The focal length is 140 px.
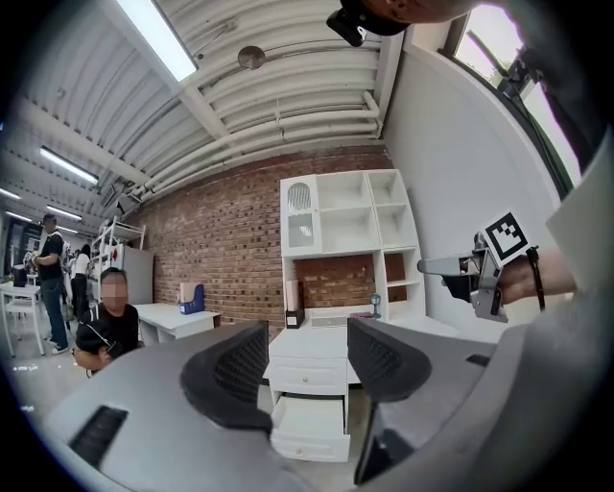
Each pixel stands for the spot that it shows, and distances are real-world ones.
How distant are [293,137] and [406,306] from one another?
1904 mm

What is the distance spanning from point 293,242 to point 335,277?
51.0 centimetres

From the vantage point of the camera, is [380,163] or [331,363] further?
[380,163]

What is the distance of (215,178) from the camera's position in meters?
1.702

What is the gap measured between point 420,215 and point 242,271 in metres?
1.754

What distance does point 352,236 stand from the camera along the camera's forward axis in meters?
1.205

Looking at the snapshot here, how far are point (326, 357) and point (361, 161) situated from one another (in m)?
1.757

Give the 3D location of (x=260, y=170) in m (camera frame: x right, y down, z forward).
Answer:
(-0.558, -0.895, 1.595)

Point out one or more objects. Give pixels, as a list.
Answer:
- open drawer (310, 428)

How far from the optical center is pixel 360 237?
1.194 meters

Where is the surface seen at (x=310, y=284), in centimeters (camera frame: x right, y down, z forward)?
(3.3, 36.2, 126.4)

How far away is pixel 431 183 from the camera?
0.846m

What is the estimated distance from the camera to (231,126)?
1.366 metres

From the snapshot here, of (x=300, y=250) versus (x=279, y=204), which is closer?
(x=300, y=250)

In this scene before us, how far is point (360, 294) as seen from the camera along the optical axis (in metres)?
1.185

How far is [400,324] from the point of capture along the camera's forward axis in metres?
0.741

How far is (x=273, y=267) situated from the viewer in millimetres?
1350

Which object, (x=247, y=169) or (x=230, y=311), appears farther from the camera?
(x=247, y=169)
